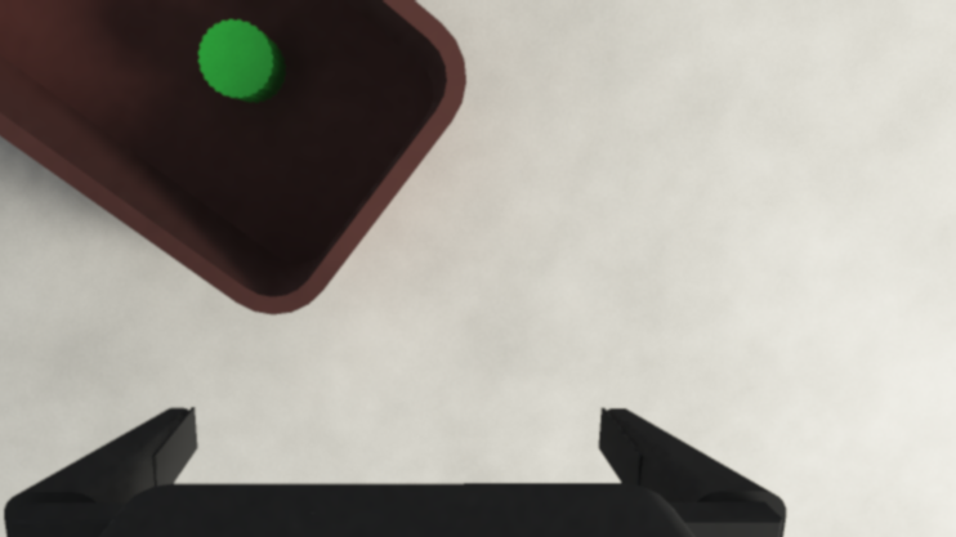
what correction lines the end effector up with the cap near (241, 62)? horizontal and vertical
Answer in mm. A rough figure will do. left: 46 millimetres and up: 88 millimetres
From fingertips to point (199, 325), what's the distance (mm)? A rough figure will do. approx. 121 millimetres
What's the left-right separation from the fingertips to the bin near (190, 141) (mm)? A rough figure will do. left: 71 millimetres
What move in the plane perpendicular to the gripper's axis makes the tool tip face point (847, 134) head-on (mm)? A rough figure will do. right: 160 millimetres and up: 69 millimetres
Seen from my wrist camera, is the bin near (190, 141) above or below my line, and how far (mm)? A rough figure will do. up: 66 millimetres
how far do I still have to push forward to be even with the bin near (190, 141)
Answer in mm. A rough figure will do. approx. 92 millimetres
